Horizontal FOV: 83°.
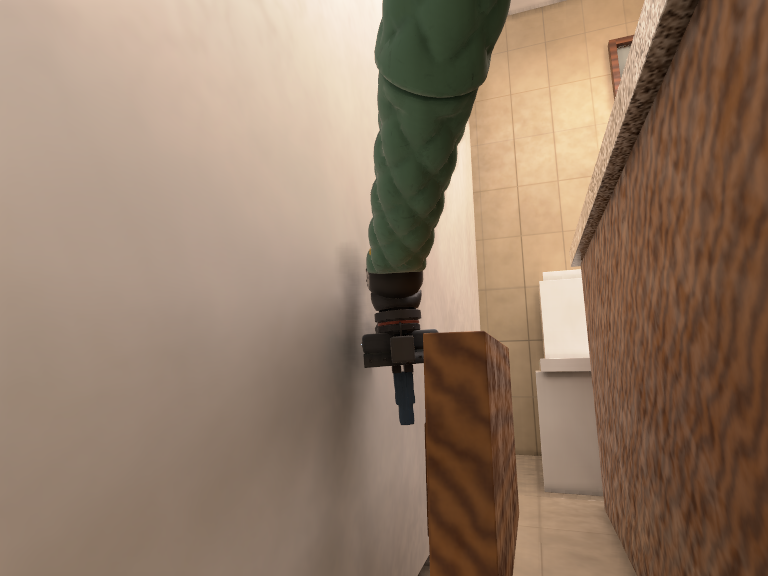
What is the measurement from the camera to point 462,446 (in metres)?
0.460

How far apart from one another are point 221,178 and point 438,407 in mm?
321

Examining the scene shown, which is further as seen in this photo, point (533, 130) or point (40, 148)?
point (533, 130)

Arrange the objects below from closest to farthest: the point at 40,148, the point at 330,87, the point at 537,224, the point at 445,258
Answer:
the point at 40,148, the point at 330,87, the point at 445,258, the point at 537,224

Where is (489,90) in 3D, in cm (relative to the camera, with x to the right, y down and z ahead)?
(65.8, -123.2, 270.4)

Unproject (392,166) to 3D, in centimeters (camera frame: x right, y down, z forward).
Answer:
(0.8, -12.1, 43.2)

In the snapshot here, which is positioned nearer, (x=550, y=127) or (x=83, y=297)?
(x=83, y=297)

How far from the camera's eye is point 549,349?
2.099 m

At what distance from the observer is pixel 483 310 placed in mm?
2488

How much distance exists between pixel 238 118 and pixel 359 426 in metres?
0.456

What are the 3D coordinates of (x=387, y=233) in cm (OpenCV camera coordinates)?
(0.4, -6.5, 51.4)

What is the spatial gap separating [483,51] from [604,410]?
1204 millimetres

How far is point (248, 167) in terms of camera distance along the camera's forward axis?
437 millimetres

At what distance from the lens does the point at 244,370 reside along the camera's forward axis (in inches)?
16.05

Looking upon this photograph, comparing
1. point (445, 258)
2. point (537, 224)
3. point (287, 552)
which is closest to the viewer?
point (287, 552)

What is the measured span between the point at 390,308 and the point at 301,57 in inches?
13.99

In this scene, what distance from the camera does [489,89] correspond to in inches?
106.51

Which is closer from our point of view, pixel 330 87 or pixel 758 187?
pixel 758 187

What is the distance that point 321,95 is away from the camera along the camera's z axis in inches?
24.19

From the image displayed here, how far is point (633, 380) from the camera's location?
852mm

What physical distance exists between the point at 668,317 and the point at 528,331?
184.0 centimetres

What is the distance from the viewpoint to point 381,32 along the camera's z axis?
348mm

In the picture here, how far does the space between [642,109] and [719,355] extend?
0.368 meters
